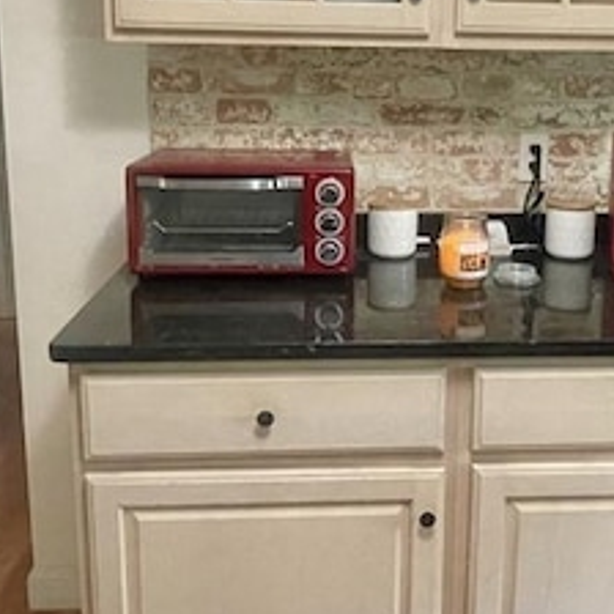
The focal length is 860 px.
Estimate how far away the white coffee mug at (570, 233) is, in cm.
183.5
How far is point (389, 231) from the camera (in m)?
1.810
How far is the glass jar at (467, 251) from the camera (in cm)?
166.4
